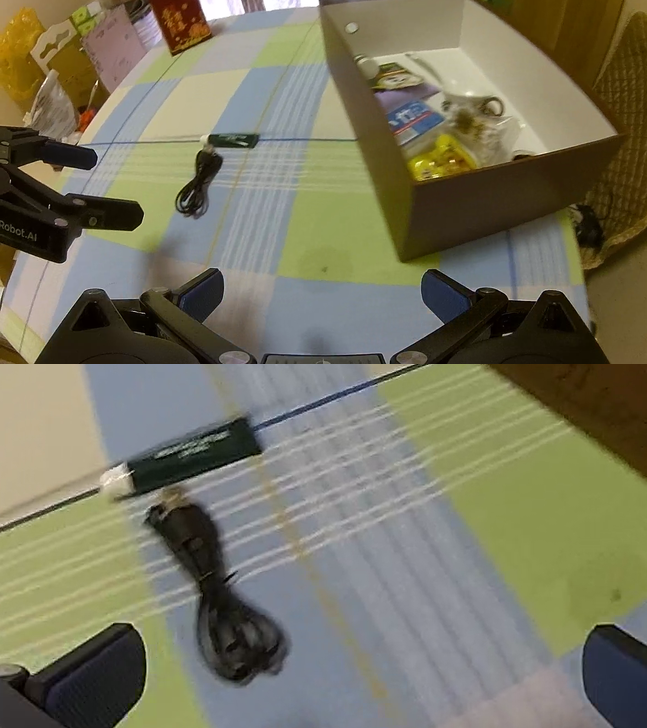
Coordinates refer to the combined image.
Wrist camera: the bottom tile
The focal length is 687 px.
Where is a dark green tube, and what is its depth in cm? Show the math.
Location: (194, 455)
Edge pixels: (102, 487), (259, 432)
Apparent size = sqrt((259 - 102)**2 + (487 - 432)**2) = 166 px
Physical size ~ 8.4 cm
Depth = focal length * physical size / apparent size = 687 * 8.4 / 166 = 34.8 cm
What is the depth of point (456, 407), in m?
0.36
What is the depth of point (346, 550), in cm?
31.3
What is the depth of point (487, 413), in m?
0.36
